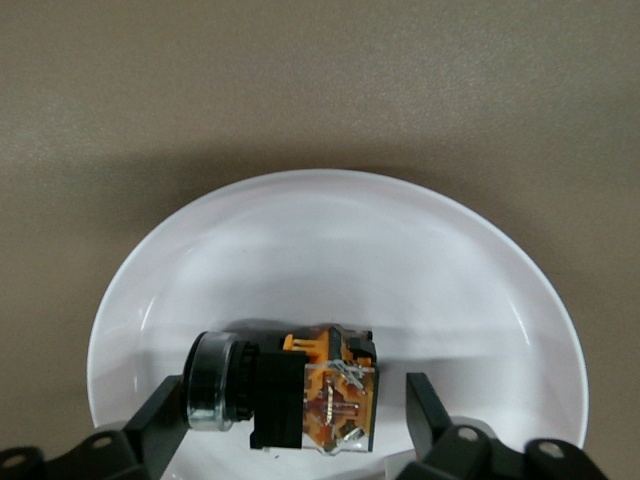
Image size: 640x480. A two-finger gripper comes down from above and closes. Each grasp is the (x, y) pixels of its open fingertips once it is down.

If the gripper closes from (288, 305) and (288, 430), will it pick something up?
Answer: Yes

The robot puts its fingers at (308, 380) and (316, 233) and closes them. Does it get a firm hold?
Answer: No

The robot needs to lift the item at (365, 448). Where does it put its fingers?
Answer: [[187, 375], [409, 373]]

